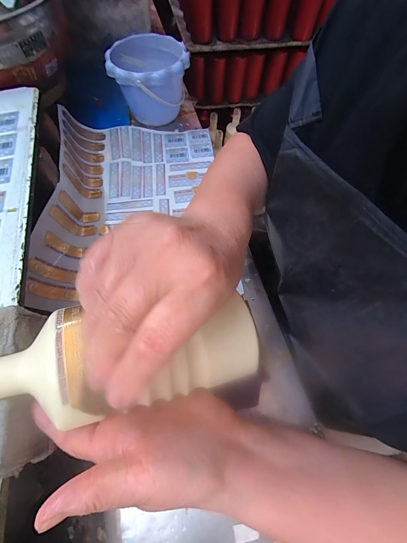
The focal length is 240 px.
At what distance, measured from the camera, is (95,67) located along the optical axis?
634 mm

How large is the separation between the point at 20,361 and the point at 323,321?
26.5 cm

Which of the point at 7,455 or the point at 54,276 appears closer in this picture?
the point at 7,455

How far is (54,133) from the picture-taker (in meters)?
0.383

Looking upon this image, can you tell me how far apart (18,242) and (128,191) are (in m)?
0.237

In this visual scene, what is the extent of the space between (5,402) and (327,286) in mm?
278

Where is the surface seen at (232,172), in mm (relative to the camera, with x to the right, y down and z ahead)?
(30, -101, 245)

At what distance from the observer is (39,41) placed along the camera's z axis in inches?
14.33

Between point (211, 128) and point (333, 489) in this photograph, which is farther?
point (211, 128)

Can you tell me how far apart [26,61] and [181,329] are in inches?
19.31

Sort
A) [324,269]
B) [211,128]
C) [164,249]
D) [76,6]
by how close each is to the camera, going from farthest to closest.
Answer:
[211,128]
[76,6]
[324,269]
[164,249]

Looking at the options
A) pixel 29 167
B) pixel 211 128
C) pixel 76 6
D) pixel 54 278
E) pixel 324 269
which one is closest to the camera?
pixel 324 269

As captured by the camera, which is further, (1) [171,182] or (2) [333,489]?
(1) [171,182]

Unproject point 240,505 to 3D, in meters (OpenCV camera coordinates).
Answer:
(0.024, 0.151, 0.156)

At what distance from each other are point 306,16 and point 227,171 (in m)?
1.118

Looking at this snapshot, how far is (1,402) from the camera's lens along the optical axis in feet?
0.571

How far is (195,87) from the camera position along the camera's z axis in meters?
1.051

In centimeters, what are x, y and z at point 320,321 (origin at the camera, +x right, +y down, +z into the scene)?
(11.8, 5.1, 24.5)

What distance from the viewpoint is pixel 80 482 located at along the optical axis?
13.7cm

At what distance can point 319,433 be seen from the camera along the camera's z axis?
0.955ft

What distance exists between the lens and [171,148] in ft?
1.657

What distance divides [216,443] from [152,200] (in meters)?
0.388

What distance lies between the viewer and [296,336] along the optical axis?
289 millimetres
